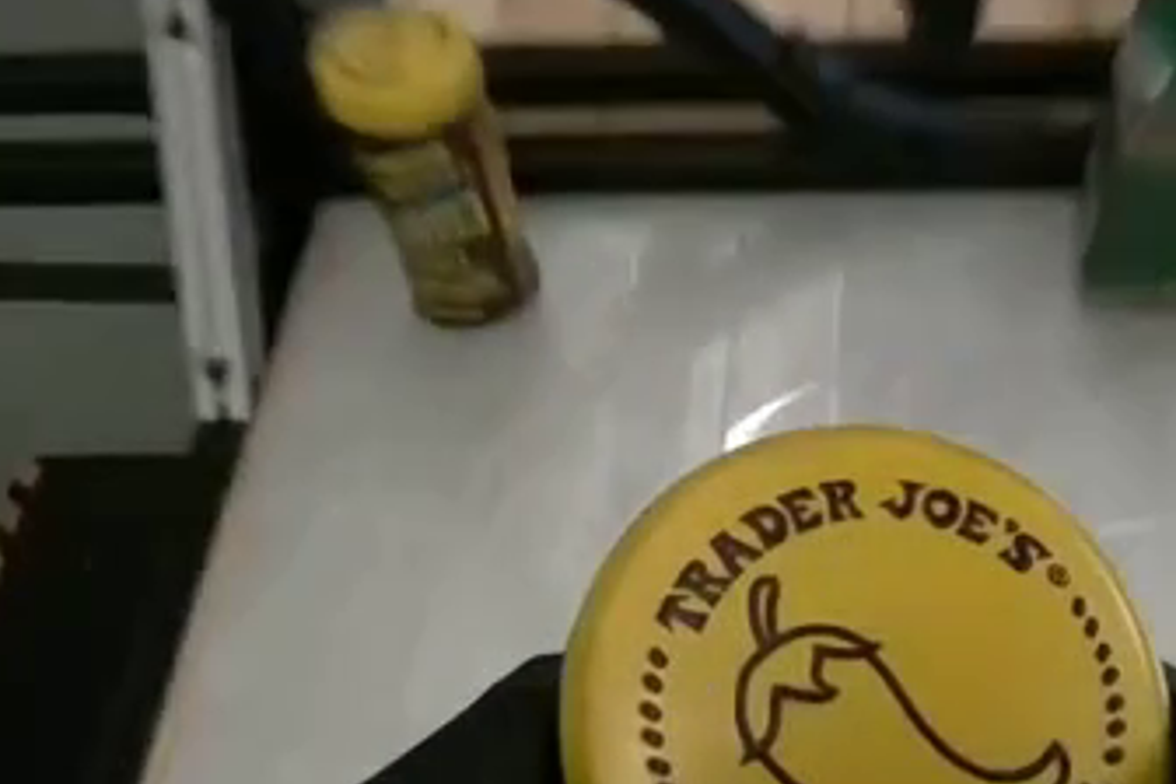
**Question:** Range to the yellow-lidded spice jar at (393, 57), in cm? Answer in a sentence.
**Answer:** The camera sees the yellow-lidded spice jar at (393, 57) at a depth of 34.2 cm.

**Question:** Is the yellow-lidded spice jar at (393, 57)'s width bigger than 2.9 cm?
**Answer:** yes

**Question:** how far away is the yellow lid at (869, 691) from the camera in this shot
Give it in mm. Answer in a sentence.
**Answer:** The camera sees the yellow lid at (869, 691) at a depth of 87 mm.

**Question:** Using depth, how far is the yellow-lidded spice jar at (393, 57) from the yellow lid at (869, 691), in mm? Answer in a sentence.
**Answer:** The segment joining the yellow-lidded spice jar at (393, 57) and the yellow lid at (869, 691) has a length of 320 mm.

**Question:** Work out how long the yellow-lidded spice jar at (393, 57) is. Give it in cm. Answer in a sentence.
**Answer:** The true length of the yellow-lidded spice jar at (393, 57), not its pixel size, is 10.8 cm.

